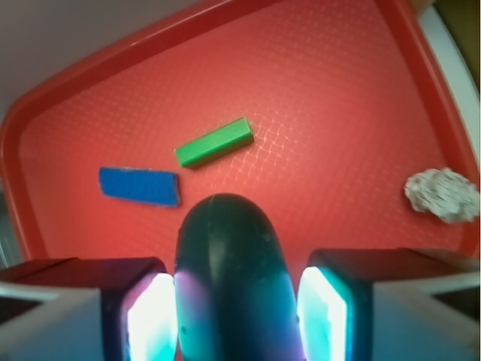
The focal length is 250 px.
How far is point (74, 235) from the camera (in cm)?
23.6
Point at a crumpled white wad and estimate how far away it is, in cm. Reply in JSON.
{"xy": [441, 194], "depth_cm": 16.9}
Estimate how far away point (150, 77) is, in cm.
22.6
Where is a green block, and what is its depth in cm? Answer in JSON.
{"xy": [214, 141], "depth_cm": 19.5}
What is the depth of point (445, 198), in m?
0.17
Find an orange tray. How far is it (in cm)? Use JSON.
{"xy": [361, 97], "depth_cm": 20.4}
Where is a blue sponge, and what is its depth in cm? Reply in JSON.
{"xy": [140, 186], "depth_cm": 21.4}
